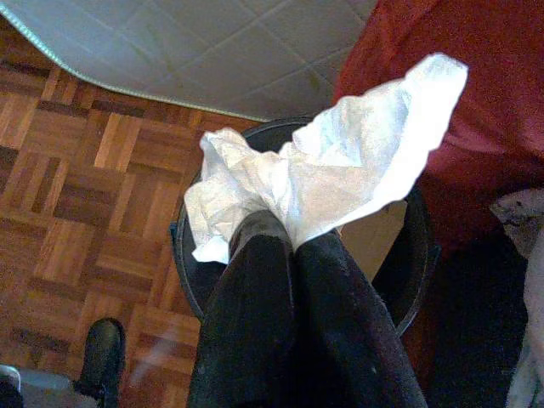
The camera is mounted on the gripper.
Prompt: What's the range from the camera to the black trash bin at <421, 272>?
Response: 384 millimeters.

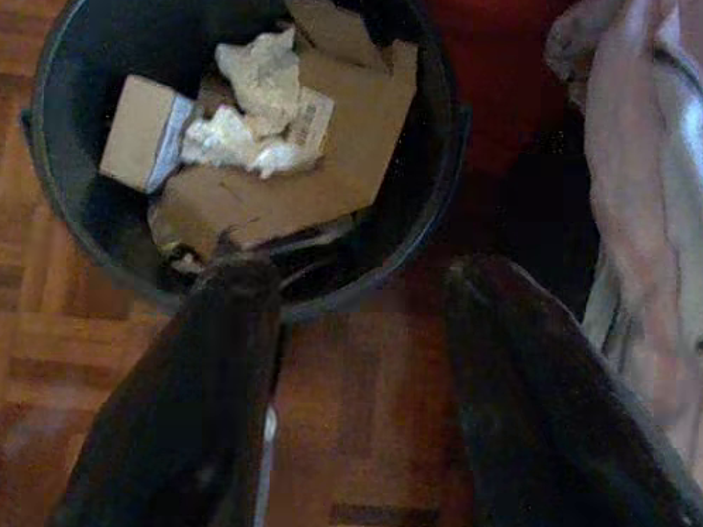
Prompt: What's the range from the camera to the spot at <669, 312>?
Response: 324 millimeters.

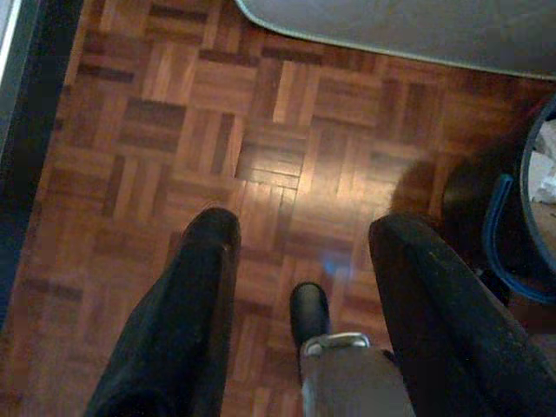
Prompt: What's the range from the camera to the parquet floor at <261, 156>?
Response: 659 millimeters.

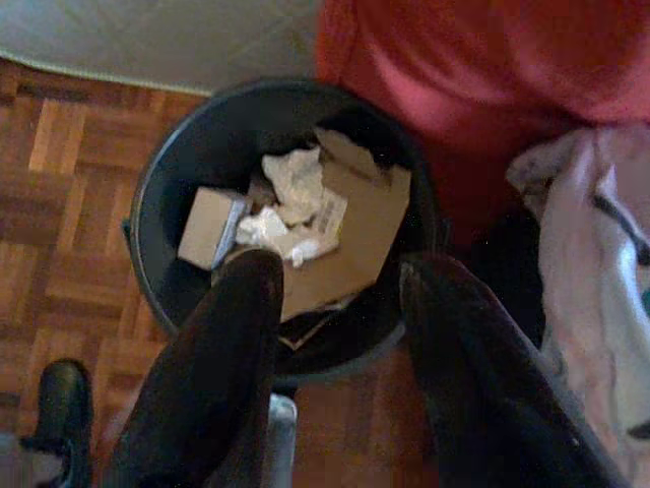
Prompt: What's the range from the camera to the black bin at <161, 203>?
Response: 405 millimeters.

